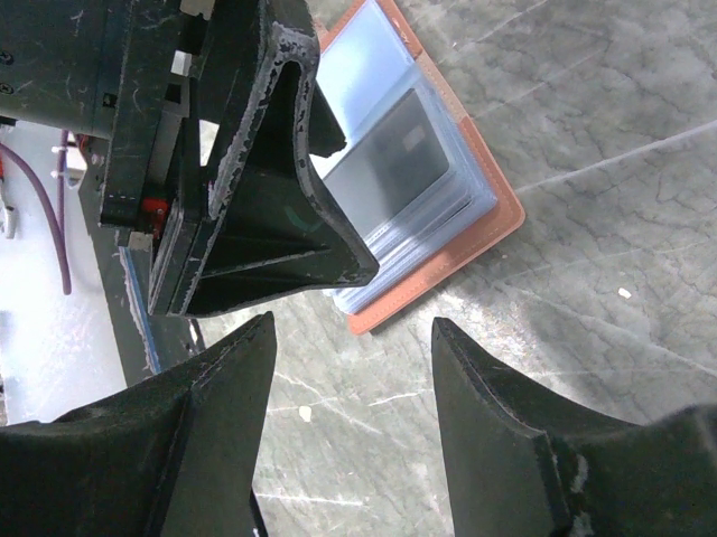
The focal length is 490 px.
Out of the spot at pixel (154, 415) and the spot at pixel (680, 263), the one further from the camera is the spot at pixel (680, 263).
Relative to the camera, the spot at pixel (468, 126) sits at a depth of 0.214 metres.
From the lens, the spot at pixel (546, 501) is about 0.054 metres away.
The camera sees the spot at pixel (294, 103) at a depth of 0.111 metres.
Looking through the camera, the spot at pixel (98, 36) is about 0.122 metres away.
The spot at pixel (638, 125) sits 0.171 metres from the camera.
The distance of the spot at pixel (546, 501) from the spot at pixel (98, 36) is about 0.139 metres.
